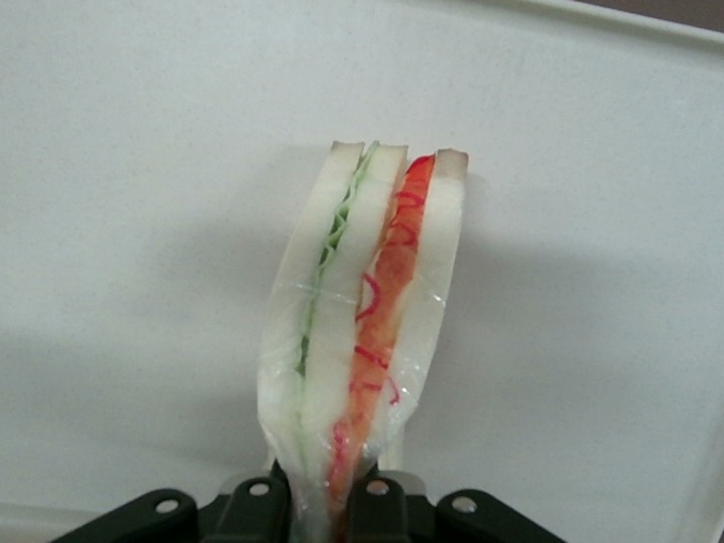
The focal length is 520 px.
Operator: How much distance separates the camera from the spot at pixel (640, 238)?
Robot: 21.1 cm
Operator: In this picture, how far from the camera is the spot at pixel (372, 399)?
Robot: 12.4 cm
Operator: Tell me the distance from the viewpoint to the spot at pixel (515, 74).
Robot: 19.5 cm
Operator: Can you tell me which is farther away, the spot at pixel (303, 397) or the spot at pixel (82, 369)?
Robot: The spot at pixel (82, 369)
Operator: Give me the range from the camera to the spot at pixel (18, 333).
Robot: 21.7 cm
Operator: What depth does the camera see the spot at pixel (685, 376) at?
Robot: 22.7 cm
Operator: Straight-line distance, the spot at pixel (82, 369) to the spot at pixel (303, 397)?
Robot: 14.3 cm
